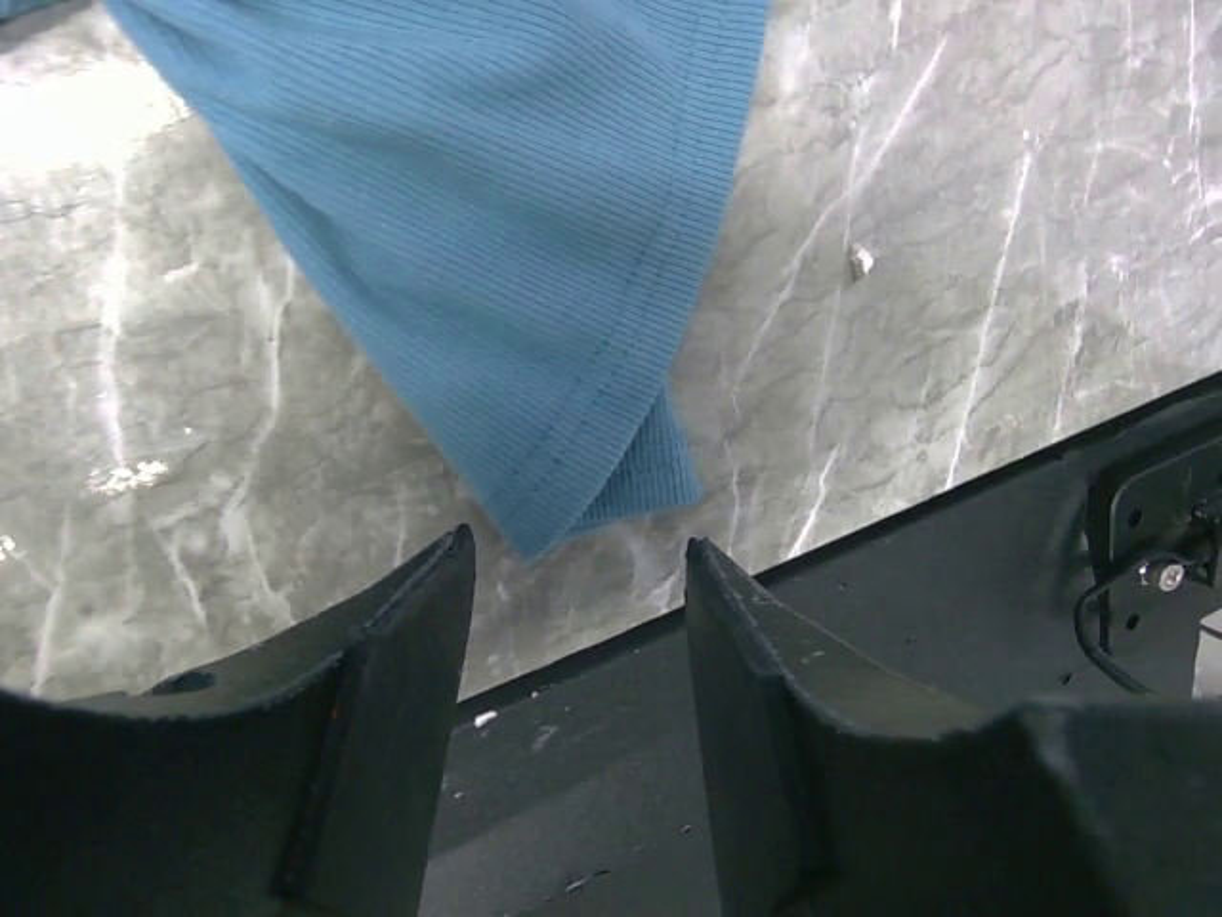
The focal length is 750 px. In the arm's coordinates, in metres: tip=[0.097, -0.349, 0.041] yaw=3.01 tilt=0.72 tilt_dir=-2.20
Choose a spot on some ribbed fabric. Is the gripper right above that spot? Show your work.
Ribbed fabric: at (493, 176)
Going straight down, the gripper lands at: (552, 525)
Gap right in the picture ≈ -0.010 m
Gap up in the picture ≈ 0.071 m
Picture right, in the arm's axes = (cos(yaw), sin(yaw)) = (cos(3.01), sin(3.01)) = (-0.991, 0.131)
Picture up, in the arm's axes = (-sin(yaw), cos(yaw)) = (-0.131, -0.991)
Move = gap right · picture right + gap up · picture up = -0.010 · (-0.991, 0.131) + 0.071 · (-0.131, -0.991) = (0.001, -0.072) m
New position = tip + move = (0.097, -0.349) + (0.001, -0.072) = (0.098, -0.421) m
Length of the move = √(0.001² + (-0.072)²) = 0.072 m
Lined up (within 0.02 m)? 0.072 ≥ 0.02, so no
